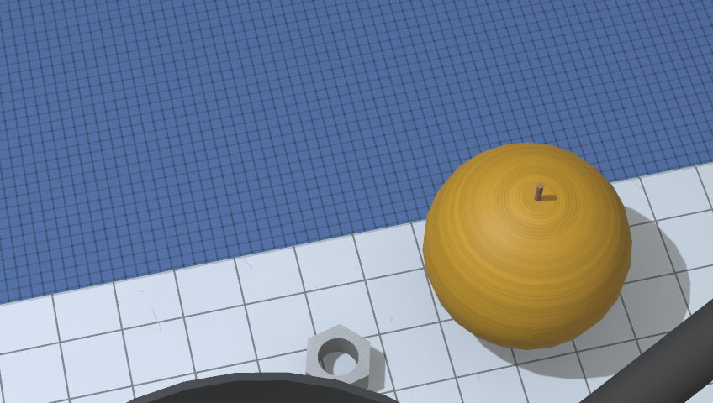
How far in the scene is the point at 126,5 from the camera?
1708mm

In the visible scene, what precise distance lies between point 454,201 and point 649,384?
132 millimetres

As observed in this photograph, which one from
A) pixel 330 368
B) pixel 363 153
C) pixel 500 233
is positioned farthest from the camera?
pixel 363 153

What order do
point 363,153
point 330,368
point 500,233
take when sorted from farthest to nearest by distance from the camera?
point 363,153 → point 330,368 → point 500,233

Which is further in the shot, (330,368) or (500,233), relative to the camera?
(330,368)

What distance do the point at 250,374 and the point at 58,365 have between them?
6.02 inches

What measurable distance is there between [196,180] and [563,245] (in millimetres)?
1003

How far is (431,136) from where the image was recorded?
1.636 m

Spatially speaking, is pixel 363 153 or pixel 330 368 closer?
pixel 330 368

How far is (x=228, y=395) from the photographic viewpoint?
1.856ft

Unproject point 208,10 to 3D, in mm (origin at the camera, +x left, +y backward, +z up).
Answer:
(153, -1706, 197)

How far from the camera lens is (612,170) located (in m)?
1.620

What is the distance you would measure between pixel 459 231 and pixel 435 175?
97.4cm

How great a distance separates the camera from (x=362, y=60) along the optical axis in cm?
168.0

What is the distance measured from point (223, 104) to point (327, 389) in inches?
43.71

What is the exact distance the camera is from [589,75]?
167.5cm

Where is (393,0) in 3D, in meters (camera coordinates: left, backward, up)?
(-0.038, -1.717, 0.209)

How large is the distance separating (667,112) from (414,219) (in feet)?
0.931

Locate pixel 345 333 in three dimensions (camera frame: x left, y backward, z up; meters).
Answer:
(0.005, -0.678, -0.054)

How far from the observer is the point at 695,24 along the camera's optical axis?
1709 millimetres

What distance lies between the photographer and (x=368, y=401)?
1.827 ft

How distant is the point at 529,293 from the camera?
2.077ft
